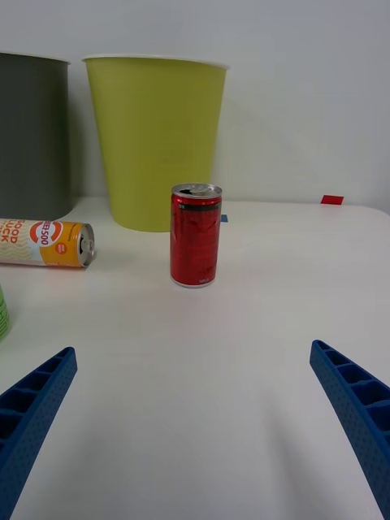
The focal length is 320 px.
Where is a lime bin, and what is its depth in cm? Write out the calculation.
Position in the image: (154, 137)
Opposite edges: (148, 231), (155, 59)
Apparent size = √((155 − 148)² + (231 − 59)²) = 172 px
True size ≈ 22.9 cm
Distance = focal length × true size ÷ apparent size = 320 × 22.9 ÷ 172 = 42.6 cm
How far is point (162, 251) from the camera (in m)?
0.435
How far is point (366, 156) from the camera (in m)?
0.617
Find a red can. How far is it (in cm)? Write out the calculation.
Position in the image: (195, 236)
Opposite edges: (194, 286), (196, 183)
Apparent size = √((196 − 194)² + (286 − 183)²) = 103 px
True size ≈ 11.2 cm
Distance = focal length × true size ÷ apparent size = 320 × 11.2 ÷ 103 = 34.8 cm
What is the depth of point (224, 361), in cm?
26.3
